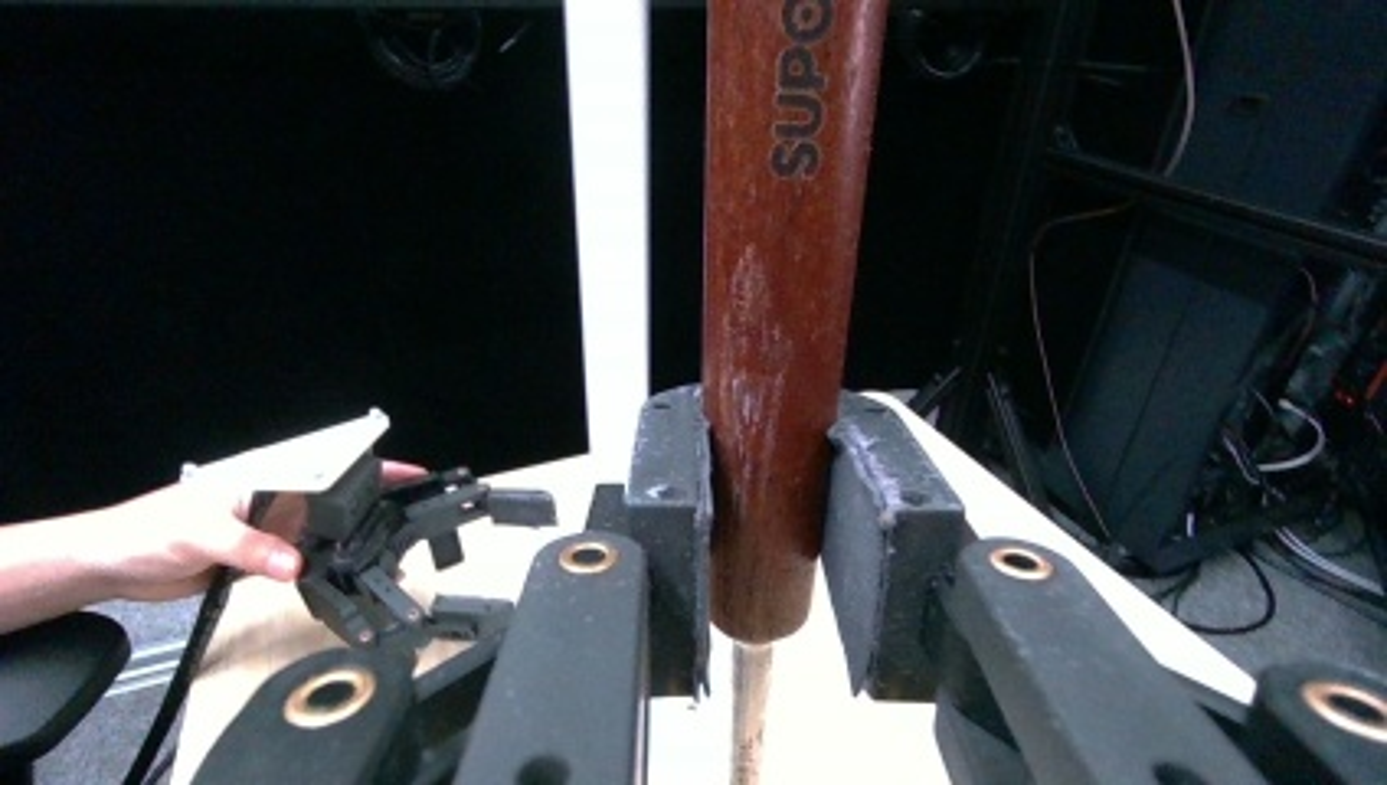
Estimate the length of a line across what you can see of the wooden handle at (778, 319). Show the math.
Real size ≈ 1.6 cm
Edge pixels: (703, 316), (844, 323)
Apparent size = √((844 - 703)² + (323 - 316)²) = 141 px
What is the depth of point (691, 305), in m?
1.09
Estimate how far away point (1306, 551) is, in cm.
138.9
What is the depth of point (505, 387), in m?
1.10
